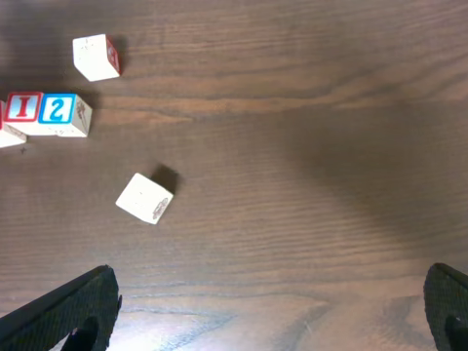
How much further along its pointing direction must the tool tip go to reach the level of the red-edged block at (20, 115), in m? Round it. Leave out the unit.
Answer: 0.19
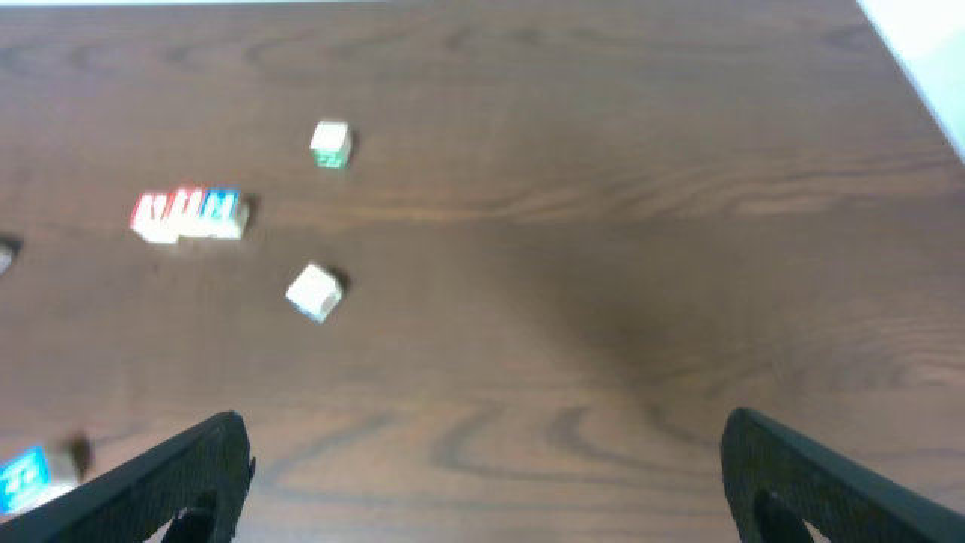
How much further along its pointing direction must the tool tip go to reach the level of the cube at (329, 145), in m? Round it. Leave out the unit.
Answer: 0.41
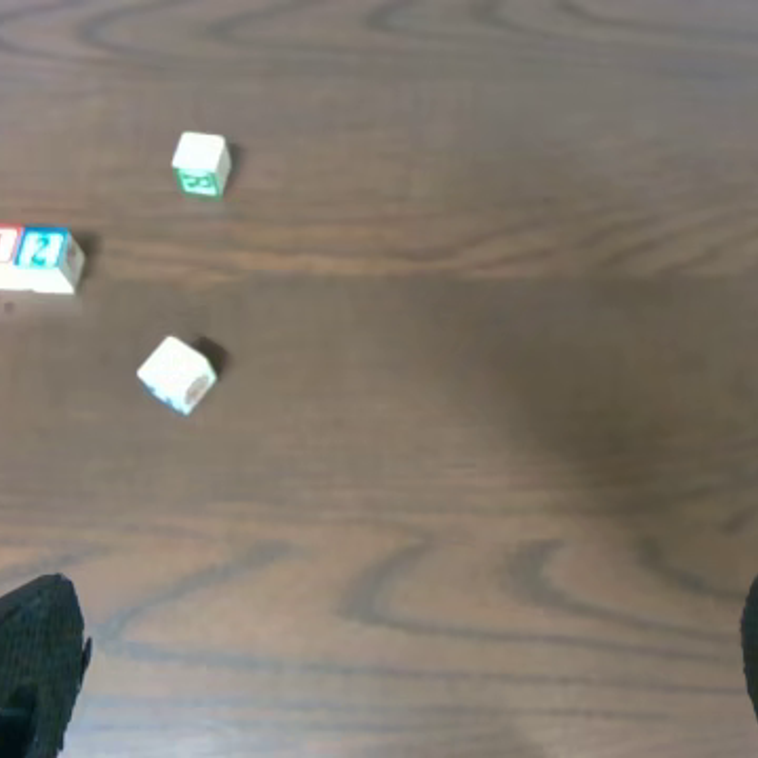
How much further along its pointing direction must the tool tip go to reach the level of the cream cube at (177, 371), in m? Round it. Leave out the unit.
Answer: 0.30
